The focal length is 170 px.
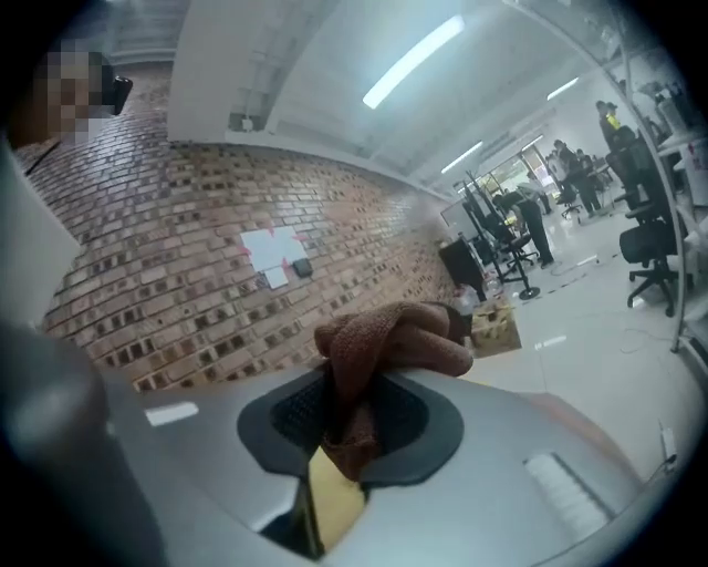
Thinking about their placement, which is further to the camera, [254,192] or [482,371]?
[482,371]

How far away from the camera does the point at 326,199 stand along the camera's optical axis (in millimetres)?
1201

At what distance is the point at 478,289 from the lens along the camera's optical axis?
197.5 cm

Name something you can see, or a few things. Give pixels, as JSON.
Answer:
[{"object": "brown cloth", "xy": [388, 338]}]

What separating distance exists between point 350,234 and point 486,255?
285.1cm

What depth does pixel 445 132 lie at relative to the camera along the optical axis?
236.1 cm

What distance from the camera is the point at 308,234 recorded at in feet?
3.171

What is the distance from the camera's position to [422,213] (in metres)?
2.639

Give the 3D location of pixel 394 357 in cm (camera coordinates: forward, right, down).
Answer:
(9.2, 2.4, 4.7)

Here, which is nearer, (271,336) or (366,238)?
(271,336)

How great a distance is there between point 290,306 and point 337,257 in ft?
1.459

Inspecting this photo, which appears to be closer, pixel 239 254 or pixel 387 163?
pixel 239 254

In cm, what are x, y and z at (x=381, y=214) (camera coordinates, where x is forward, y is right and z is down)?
(165.5, 28.2, -65.4)

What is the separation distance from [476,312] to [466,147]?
12.290 feet

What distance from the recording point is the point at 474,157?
9.651 ft

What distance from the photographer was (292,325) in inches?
27.96

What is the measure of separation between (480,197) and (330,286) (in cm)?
228.6

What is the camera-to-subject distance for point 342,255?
1073mm
